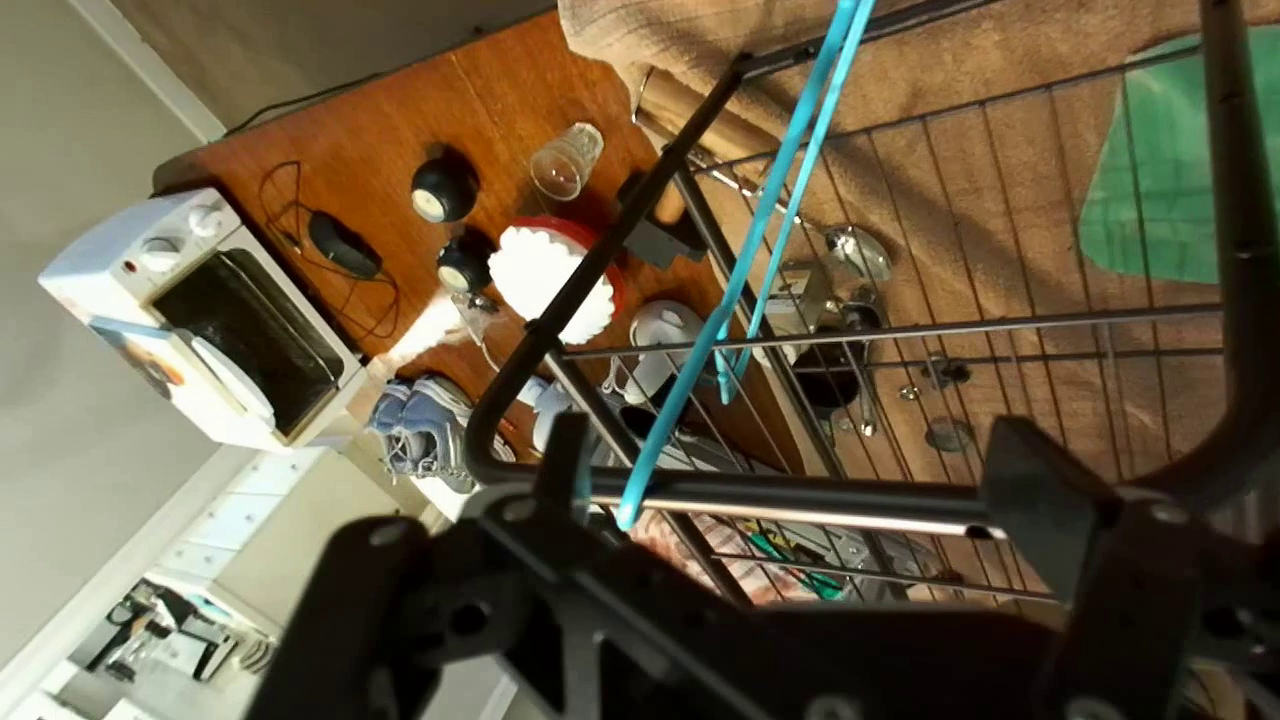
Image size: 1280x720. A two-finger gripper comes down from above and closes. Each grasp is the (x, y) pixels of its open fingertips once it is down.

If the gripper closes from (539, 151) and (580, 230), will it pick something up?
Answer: No

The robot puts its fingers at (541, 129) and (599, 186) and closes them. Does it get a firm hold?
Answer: Yes

